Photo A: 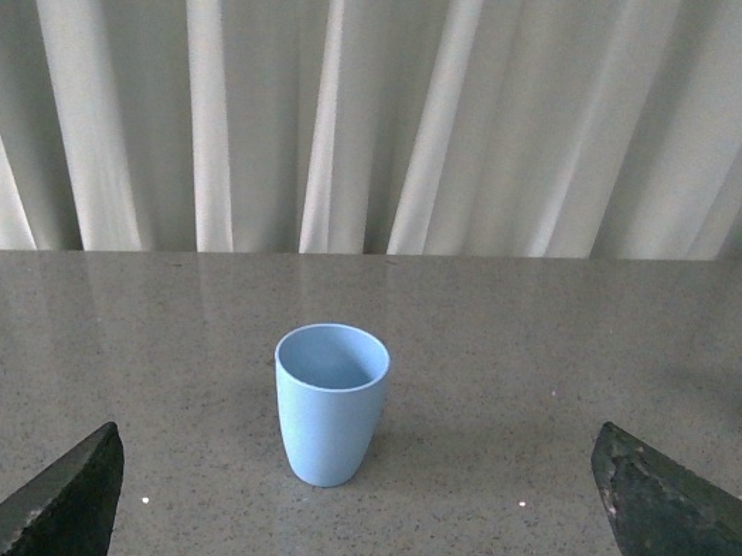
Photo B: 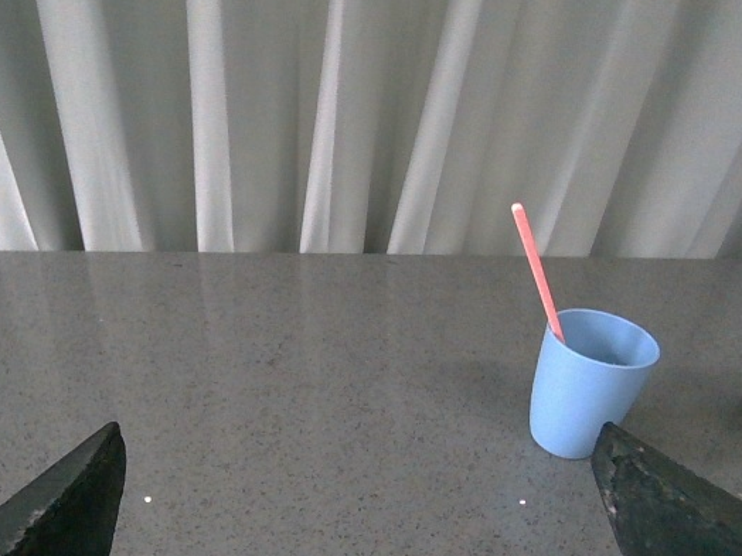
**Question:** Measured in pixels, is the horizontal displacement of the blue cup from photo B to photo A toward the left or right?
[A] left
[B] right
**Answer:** [A]

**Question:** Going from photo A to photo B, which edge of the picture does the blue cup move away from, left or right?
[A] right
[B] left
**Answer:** [B]

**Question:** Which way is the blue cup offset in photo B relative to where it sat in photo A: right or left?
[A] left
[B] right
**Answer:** [B]

